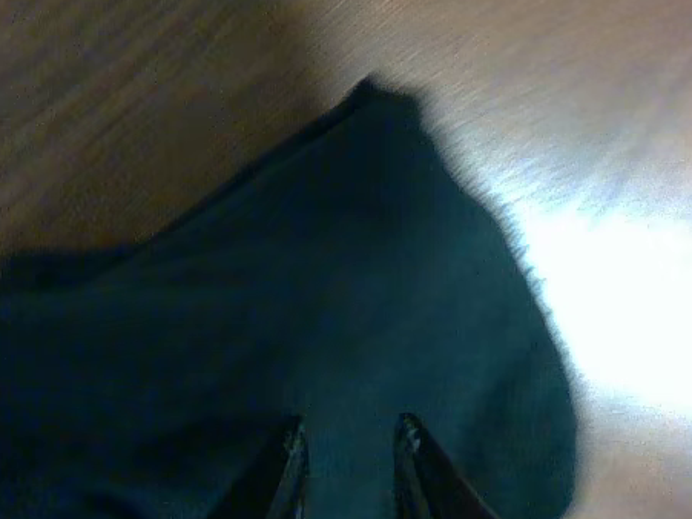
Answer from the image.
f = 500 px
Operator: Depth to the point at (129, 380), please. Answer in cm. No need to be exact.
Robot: 13
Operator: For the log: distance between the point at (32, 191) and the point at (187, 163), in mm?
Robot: 40
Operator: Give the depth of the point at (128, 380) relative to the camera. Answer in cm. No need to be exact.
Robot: 13
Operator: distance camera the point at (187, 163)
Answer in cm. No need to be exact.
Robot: 15
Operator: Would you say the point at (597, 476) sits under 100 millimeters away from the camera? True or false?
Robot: false
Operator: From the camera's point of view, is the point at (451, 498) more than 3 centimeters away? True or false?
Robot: true
